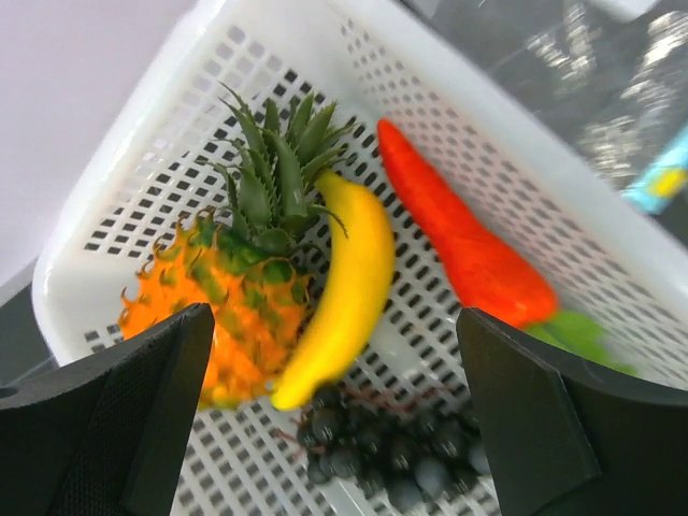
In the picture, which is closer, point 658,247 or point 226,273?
point 658,247

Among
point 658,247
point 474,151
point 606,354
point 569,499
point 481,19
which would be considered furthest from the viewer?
point 481,19

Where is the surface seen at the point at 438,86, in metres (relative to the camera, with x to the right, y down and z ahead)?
(0.035, -0.066, 0.160)

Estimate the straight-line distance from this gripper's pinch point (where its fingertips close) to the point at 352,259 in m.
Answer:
0.100

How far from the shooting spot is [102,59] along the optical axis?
0.865 ft

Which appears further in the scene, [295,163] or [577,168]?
[295,163]

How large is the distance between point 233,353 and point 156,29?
20.5 centimetres

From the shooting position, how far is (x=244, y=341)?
0.722ft

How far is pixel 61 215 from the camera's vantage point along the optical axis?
248 millimetres

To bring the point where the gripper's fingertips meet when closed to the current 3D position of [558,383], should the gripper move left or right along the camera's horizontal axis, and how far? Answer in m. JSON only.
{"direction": "right", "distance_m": 0.045}

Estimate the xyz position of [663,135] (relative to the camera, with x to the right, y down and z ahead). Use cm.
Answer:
(15.7, -6.1, 20.6)

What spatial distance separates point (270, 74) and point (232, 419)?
0.218 m

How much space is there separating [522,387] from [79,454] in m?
0.091

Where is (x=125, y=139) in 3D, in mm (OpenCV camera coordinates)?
(-118, -65, 224)

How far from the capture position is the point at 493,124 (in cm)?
15.0

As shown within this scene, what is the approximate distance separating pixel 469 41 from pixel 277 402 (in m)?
0.247

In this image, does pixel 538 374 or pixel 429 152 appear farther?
pixel 429 152

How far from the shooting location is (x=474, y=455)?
220mm

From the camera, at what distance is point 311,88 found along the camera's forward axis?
0.243m

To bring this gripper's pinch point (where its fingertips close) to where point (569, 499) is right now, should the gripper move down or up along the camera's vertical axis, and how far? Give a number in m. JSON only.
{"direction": "down", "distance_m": 0.027}

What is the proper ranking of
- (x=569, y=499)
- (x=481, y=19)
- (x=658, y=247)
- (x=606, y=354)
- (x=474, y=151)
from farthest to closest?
(x=481, y=19) > (x=606, y=354) > (x=474, y=151) > (x=658, y=247) > (x=569, y=499)

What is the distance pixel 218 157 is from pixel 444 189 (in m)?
0.136

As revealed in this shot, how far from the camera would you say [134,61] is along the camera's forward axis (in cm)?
27.6

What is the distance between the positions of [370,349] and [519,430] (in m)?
0.183

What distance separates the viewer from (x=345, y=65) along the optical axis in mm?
227

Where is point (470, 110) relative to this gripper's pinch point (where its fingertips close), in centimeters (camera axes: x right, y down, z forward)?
(4.9, -7.3, 0.5)

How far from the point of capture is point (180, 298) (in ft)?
0.708
